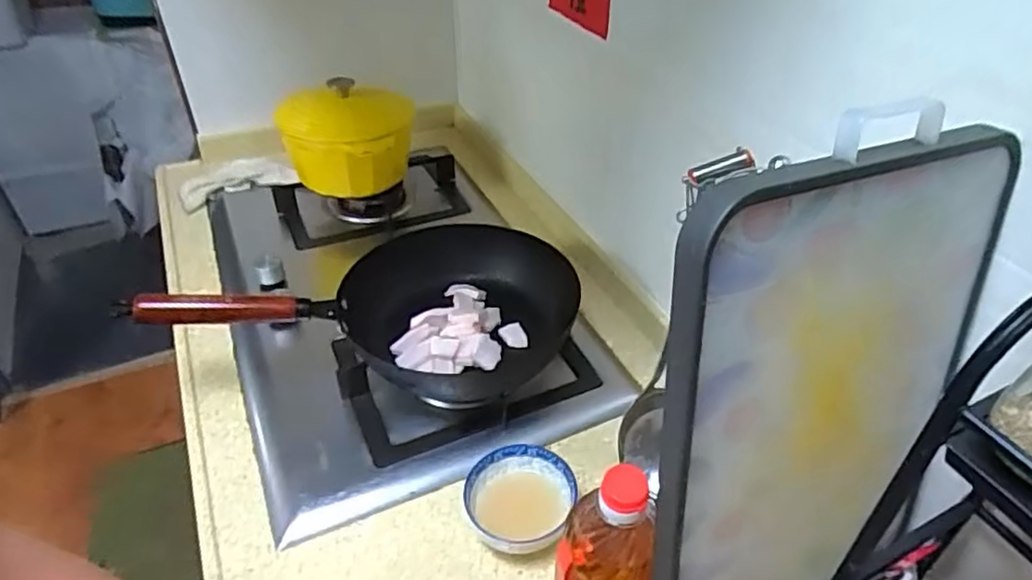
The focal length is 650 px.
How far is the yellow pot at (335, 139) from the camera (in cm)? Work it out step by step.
Edge pixels: (272, 115), (415, 115)
Real span ≈ 22.5 cm
Span in pixels = 415 - 272 = 143 px
Depth = focal length * real span / span in pixels = 650 * 22.5 / 143 = 102.3 cm
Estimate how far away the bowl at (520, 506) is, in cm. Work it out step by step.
Edge pixels: (463, 498), (577, 498)
Real span ≈ 11.7 cm
Span in pixels = 577 - 463 = 114 px
Depth = focal length * real span / span in pixels = 650 * 11.7 / 114 = 66.7 cm
